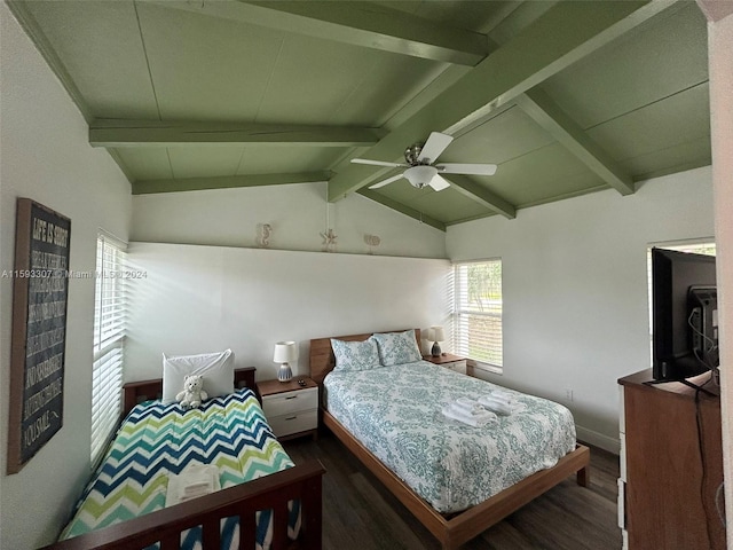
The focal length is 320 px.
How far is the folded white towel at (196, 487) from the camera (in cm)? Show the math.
Opposite edges: (166, 490), (219, 473)
Actual size ≈ 28.3 cm
Apparent size = √((219 − 166)² + (490 − 473)²) = 56 px
Depth = focal length × actual size / apparent size = 320 × 28.3 / 56 = 161.7 cm
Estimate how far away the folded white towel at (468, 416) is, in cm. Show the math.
Opposite edges: (441, 411), (493, 419)
Actual size ≈ 37.3 cm
Apparent size = √((493 − 441)² + (419 − 411)²) = 53 px
Depth = focal length × actual size / apparent size = 320 × 37.3 / 53 = 225.2 cm
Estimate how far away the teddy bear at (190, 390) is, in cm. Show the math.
Opposite edges: (192, 375), (192, 408)
Actual size ≈ 28.4 cm
Apparent size = 408 − 375 = 33 px
Depth = focal length × actual size / apparent size = 320 × 28.4 / 33 = 275.4 cm
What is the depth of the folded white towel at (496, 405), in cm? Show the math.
Opposite edges: (478, 398), (513, 411)
Actual size ≈ 28.4 cm
Apparent size = √((513 − 478)² + (411 − 398)²) = 37 px
Depth = focal length × actual size / apparent size = 320 × 28.4 / 37 = 245.6 cm
